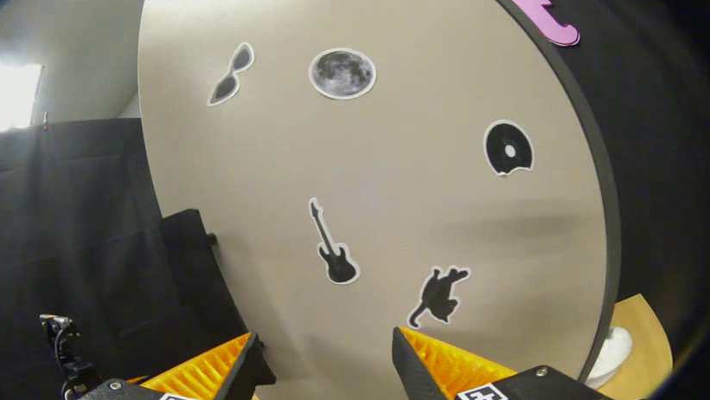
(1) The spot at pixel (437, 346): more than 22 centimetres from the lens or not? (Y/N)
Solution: N
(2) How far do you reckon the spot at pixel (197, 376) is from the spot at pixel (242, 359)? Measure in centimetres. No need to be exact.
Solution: The distance is about 3 centimetres.
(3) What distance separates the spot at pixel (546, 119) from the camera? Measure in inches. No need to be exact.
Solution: Its depth is about 4 inches.
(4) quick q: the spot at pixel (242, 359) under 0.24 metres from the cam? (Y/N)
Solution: Y
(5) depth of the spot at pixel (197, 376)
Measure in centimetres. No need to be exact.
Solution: 8 centimetres or so.
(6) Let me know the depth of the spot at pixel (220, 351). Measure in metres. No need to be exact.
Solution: I'd estimate 0.10 metres.
